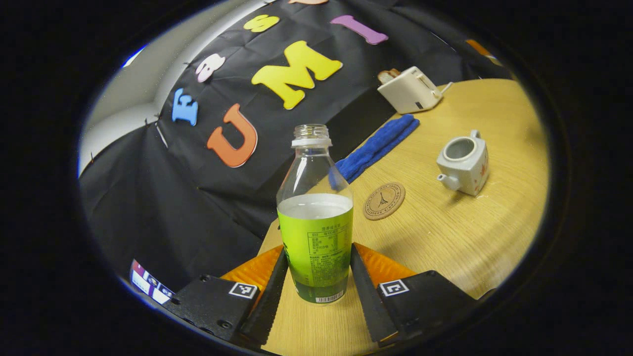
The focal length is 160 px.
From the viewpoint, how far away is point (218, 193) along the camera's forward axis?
2.462ft

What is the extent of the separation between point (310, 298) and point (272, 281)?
6.4 centimetres

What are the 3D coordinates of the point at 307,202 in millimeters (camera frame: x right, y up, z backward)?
(-5, -15, -99)

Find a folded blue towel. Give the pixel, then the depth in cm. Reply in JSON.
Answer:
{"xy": [378, 143], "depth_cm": 39.2}

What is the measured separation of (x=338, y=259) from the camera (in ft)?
0.348

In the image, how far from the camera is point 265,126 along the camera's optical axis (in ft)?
2.040

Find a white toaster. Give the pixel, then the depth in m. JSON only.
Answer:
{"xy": [410, 89], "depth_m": 0.324}

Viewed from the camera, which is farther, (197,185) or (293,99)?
(197,185)

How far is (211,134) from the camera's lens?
0.668m

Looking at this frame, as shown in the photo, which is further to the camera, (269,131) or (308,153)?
(269,131)

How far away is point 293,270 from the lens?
0.373 ft

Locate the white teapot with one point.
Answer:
(462, 165)

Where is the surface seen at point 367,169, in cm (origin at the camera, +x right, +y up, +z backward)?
(13.6, 3.6, -40.8)

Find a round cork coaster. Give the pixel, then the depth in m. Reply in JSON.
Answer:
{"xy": [384, 200], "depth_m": 0.252}

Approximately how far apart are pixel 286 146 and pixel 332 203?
588 millimetres

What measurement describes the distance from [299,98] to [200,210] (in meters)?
0.801

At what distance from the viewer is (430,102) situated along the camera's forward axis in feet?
1.047

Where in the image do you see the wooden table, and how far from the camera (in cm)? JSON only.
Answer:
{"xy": [445, 237], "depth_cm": 11.6}

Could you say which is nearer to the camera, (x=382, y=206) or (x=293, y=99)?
(x=382, y=206)

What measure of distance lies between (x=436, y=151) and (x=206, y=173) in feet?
3.169

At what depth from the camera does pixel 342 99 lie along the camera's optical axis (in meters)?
0.540

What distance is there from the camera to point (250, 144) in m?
0.661
